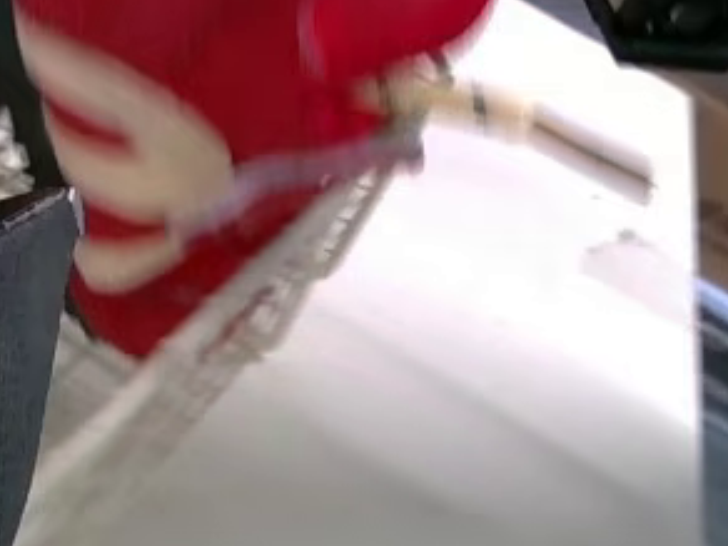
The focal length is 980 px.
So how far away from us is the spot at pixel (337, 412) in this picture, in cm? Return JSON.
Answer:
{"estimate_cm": 30.3}
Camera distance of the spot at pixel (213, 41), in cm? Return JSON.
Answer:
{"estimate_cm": 11.3}
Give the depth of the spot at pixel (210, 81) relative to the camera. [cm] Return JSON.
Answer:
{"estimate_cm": 11.6}
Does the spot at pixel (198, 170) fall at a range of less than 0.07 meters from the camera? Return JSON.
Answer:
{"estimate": false}
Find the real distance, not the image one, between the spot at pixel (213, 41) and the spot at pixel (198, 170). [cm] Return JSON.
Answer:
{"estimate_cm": 1.9}
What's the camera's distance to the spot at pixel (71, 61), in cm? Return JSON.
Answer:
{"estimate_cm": 11.7}
